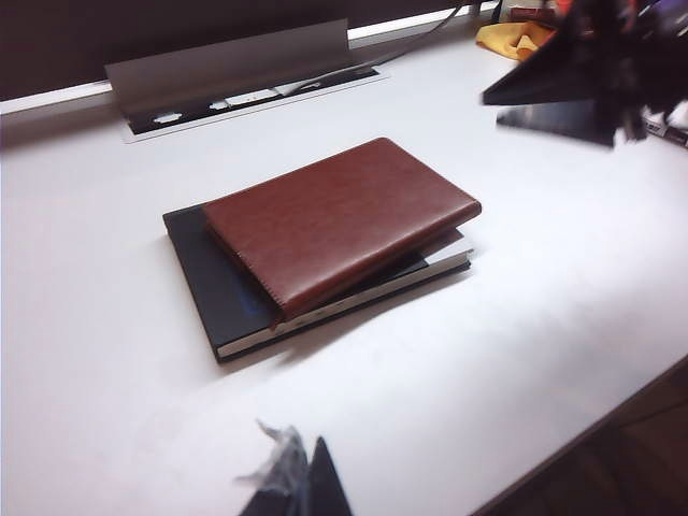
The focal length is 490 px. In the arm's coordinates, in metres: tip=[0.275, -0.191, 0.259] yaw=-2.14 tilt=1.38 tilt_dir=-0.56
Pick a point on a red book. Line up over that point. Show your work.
Red book: at (339, 221)
Where the gripper would land: below the image
Offset right in the image ≈ -0.010 m
Offset up in the image ≈ 0.306 m
Image right, in the arm's axes = (cos(yaw), sin(yaw)) = (cos(-2.14), sin(-2.14)) = (-0.539, -0.842)
Image up, in the arm's axes = (-sin(yaw), cos(yaw)) = (0.842, -0.539)
Move = offset right × image right + offset up × image up = -0.010 × (-0.539, -0.842) + 0.306 × (0.842, -0.539) = (0.263, -0.157) m
Target = tip + move = (0.275, -0.191) + (0.263, -0.157) = (0.538, -0.348) m
Distance to move = √(0.263² + (-0.157)²) = 0.306 m
Lined up to begin with (within 0.02 m)? 0.306 ≥ 0.02, so no
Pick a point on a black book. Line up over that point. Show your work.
Black book: at (215, 280)
Where the gripper would land: below the image
Offset right in the image ≈ -0.114 m
Offset up in the image ≈ 0.254 m
Image right, in the arm's axes = (cos(yaw), sin(yaw)) = (cos(-2.14), sin(-2.14)) = (-0.539, -0.842)
Image up, in the arm's axes = (-sin(yaw), cos(yaw)) = (0.842, -0.539)
Move = offset right × image right + offset up × image up = -0.114 × (-0.539, -0.842) + 0.254 × (0.842, -0.539) = (0.275, -0.041) m
Target = tip + move = (0.275, -0.191) + (0.275, -0.041) = (0.550, -0.232) m
Distance to move = √(0.275² + (-0.041)²) = 0.278 m
Lined up to begin with (within 0.02 m)? 0.278 ≥ 0.02, so no
